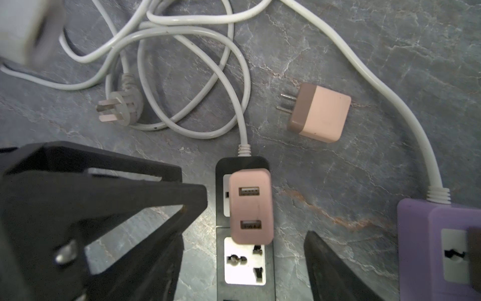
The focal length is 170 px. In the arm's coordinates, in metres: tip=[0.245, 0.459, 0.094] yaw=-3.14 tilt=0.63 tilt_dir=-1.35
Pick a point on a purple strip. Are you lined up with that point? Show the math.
Purple strip: at (421, 234)
Spot straight below the gripper: (242, 237)
Error right in the picture ~ 0.131 m
Error up in the picture ~ -0.008 m
Picture right, in the arm's axes = (cos(yaw), sin(yaw)) = (cos(-3.14), sin(-3.14)) = (-1.000, -0.002)
Picture up, in the arm's axes = (-sin(yaw), cos(yaw)) = (0.002, -1.000)
Move = error right * picture right + error up * picture up = 0.131 * (-1.000, -0.002) + (-0.008) * (0.002, -1.000) = (-0.131, 0.008) m
New position = tip + move = (0.245, 0.459) + (-0.131, 0.008) = (0.114, 0.467) m
Length of the move = sqrt((-0.131)**2 + 0.008**2) = 0.131 m
Lined up (within 0.02 m)? 0.131 >= 0.02, so no
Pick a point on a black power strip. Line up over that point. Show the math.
Black power strip: at (244, 262)
Spot straight below the gripper: (242, 237)
Error right in the picture ~ -0.005 m
Error up in the picture ~ -0.034 m
Picture right, in the arm's axes = (cos(yaw), sin(yaw)) = (cos(-3.14), sin(-3.14)) = (-1.000, -0.002)
Picture up, in the arm's axes = (-sin(yaw), cos(yaw)) = (0.002, -1.000)
Move = error right * picture right + error up * picture up = -0.005 * (-1.000, -0.002) + (-0.034) * (0.002, -1.000) = (0.005, 0.034) m
New position = tip + move = (0.245, 0.459) + (0.005, 0.034) = (0.250, 0.493) m
Length of the move = sqrt(0.005**2 + 0.034**2) = 0.034 m
Already lined up (within 0.02 m)? 0.034 >= 0.02, so no
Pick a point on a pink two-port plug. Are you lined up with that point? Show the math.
Pink two-port plug: at (251, 206)
Spot straight below the gripper: (242, 237)
Error right in the picture ~ 0.005 m
Error up in the picture ~ 0.017 m
Picture right, in the arm's axes = (cos(yaw), sin(yaw)) = (cos(-3.14), sin(-3.14)) = (-1.000, -0.002)
Picture up, in the arm's axes = (-sin(yaw), cos(yaw)) = (0.002, -1.000)
Move = error right * picture right + error up * picture up = 0.005 * (-1.000, -0.002) + 0.017 * (0.002, -1.000) = (-0.005, -0.017) m
New position = tip + move = (0.245, 0.459) + (-0.005, -0.017) = (0.240, 0.442) m
Length of the move = sqrt((-0.005)**2 + (-0.017)**2) = 0.018 m
Lined up (within 0.02 m)? 0.018 < 0.02, so yes
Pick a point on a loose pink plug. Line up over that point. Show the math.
Loose pink plug: at (320, 115)
Spot straight below the gripper: (242, 237)
Error right in the picture ~ 0.062 m
Error up in the picture ~ 0.083 m
Picture right, in the arm's axes = (cos(yaw), sin(yaw)) = (cos(-3.14), sin(-3.14)) = (-1.000, -0.002)
Picture up, in the arm's axes = (-sin(yaw), cos(yaw)) = (0.002, -1.000)
Move = error right * picture right + error up * picture up = 0.062 * (-1.000, -0.002) + 0.083 * (0.002, -1.000) = (-0.062, -0.083) m
New position = tip + move = (0.245, 0.459) + (-0.062, -0.083) = (0.183, 0.376) m
Length of the move = sqrt((-0.062)**2 + (-0.083)**2) = 0.104 m
Already lined up (within 0.02 m)? 0.104 >= 0.02, so no
